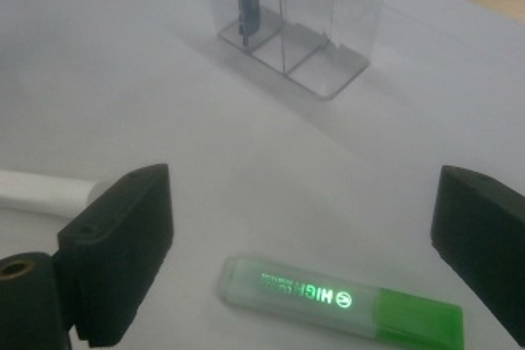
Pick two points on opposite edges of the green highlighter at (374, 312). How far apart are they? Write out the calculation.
Physical size ≈ 12.2 cm
Opposite edges: (221, 276), (462, 334)
Size in pixels = √((462 - 221)² + (334 - 276)²) = 248 px
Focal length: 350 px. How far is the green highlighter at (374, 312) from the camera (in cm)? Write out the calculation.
Depth = focal length × physical size / size in pixels = 350 × 12.2 / 248 = 17.2 cm
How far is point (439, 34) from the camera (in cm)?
29.3
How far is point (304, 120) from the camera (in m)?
0.251
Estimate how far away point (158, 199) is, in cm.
7.5
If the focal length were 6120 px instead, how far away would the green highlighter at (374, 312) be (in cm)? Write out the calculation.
Depth = focal length × physical size / size in pixels = 6120 × 12.2 / 248 = 301.1 cm
